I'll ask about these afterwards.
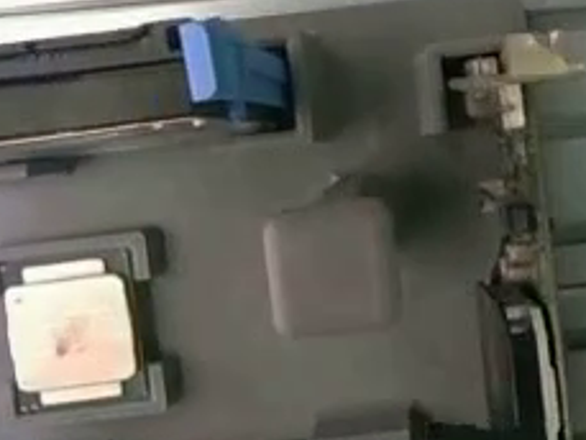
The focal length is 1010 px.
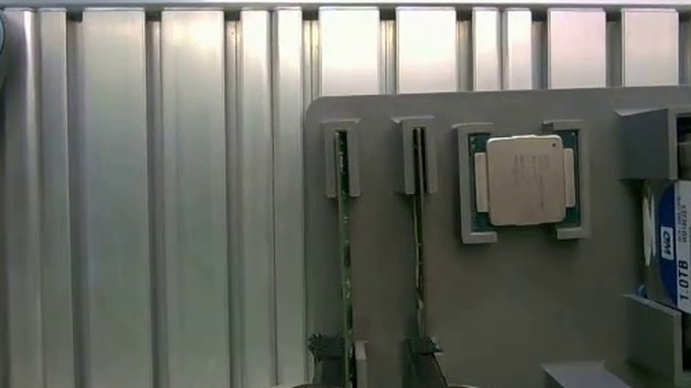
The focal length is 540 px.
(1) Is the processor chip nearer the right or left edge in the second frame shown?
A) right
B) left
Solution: A
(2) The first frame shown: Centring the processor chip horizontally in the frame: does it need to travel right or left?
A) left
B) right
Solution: B
